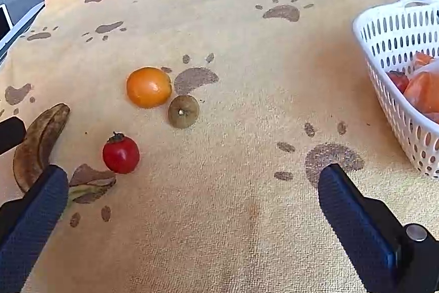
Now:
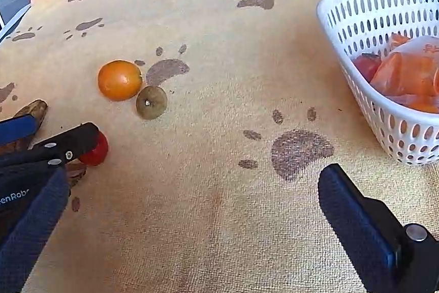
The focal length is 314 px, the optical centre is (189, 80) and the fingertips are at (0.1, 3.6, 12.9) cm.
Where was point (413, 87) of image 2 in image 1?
out of view
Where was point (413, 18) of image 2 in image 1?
[435, 37]
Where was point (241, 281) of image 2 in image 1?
[281, 290]
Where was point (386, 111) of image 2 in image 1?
[424, 127]
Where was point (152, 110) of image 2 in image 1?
[185, 119]
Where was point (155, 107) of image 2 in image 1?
[188, 116]
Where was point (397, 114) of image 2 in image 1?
[433, 131]
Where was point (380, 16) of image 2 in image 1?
[406, 35]
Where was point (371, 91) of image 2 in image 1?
[409, 108]
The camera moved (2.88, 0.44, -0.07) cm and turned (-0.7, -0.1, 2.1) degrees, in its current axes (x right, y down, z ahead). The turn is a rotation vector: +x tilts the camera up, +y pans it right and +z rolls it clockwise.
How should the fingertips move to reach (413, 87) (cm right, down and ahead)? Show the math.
Same point in image 1: out of view, so can't triangulate
Depth by eye ≈ 16.7 cm
Right of the camera ≈ 14.6 cm
Down from the camera ≈ 0.4 cm
Offset = (right, down, depth) − fingertips = (14.6, 0.4, 16.7) − (0.1, 3.6, 12.9) = (14.5, -3.2, 3.8) cm
Between the fingers? no
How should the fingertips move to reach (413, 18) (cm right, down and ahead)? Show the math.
Same point in image 1: (435, 37)
Lens distortion: too large to triangulate
Depth by eye ≈ 22.8 cm
Right of the camera ≈ 20.3 cm
Down from the camera ≈ -5.7 cm
Offset = (right, down, depth) − fingertips = (20.3, -5.7, 22.8) − (0.1, 3.6, 12.9) = (20.2, -9.3, 9.9) cm
Between the fingers? no
